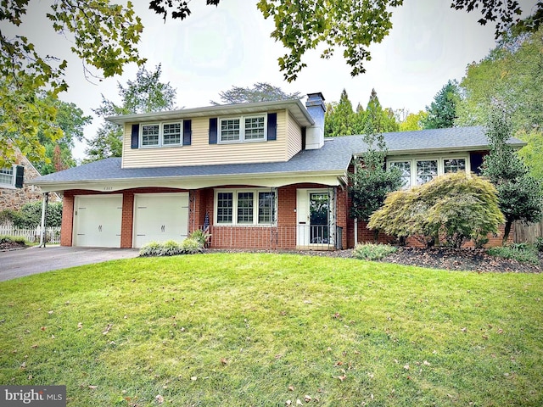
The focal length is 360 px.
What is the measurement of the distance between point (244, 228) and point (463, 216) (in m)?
7.37

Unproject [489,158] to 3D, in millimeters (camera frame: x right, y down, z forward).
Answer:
(6951, -1450, 11578)

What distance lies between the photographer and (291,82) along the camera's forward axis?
4852 millimetres

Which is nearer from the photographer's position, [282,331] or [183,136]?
[282,331]

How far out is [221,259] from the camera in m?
9.32

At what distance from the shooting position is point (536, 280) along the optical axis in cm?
732

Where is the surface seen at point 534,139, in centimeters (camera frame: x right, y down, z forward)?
(1347, -327, 1853)

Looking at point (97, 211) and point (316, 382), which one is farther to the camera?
point (97, 211)

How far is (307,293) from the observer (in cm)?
659

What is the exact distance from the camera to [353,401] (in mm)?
3814

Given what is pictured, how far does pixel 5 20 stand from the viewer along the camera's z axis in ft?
16.0

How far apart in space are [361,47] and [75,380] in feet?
18.8

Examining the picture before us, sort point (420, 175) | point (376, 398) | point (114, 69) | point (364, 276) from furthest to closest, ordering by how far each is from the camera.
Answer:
1. point (420, 175)
2. point (364, 276)
3. point (114, 69)
4. point (376, 398)

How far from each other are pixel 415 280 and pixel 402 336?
2.55 metres

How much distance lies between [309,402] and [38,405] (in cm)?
295

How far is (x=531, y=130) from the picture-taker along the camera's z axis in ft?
64.3

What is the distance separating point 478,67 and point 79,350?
26.3 m

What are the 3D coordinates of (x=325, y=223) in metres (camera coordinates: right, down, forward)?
(1.94, 0.72, 13.07)

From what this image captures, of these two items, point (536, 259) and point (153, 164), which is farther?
point (153, 164)

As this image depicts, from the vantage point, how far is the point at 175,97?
33000 mm

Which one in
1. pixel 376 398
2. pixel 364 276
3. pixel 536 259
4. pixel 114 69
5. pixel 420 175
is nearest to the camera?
pixel 376 398

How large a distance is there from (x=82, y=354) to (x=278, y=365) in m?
2.60

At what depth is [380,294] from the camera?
6.52 meters
